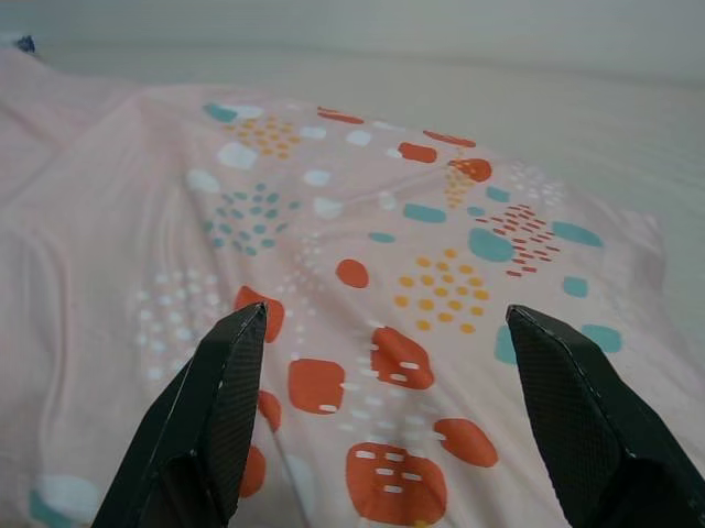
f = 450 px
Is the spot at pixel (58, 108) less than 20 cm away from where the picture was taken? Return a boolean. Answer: False
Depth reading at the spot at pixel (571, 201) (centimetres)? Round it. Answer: ~34 cm
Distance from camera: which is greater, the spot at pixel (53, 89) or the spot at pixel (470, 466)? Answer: The spot at pixel (53, 89)
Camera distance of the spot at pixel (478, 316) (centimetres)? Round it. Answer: ~25 cm
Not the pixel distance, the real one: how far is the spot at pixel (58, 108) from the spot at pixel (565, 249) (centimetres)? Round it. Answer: ~38 cm
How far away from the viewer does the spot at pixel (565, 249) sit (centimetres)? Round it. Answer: ~29 cm
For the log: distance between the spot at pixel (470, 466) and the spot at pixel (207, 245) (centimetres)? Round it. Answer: ~18 cm
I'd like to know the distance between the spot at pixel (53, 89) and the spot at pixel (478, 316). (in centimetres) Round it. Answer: ~37 cm
